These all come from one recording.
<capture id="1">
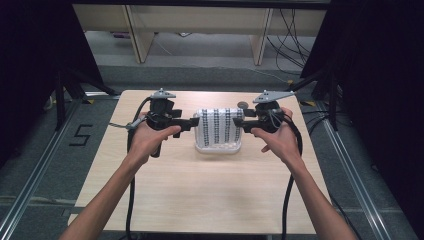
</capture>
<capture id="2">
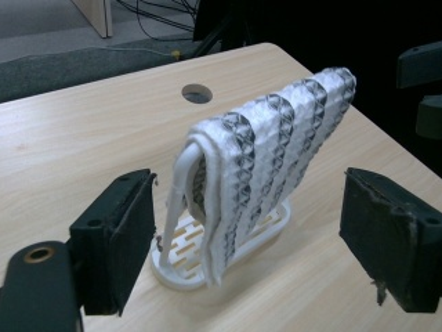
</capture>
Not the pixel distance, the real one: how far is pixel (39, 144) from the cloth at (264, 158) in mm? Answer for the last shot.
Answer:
303
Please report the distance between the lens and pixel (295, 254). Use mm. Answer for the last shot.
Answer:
337
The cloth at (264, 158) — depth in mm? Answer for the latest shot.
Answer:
178
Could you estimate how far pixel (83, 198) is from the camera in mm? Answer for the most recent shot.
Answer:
328
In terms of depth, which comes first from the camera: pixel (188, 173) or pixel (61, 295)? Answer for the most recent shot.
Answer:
pixel (61, 295)
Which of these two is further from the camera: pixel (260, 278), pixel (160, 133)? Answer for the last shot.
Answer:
pixel (160, 133)
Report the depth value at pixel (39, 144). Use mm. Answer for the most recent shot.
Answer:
359
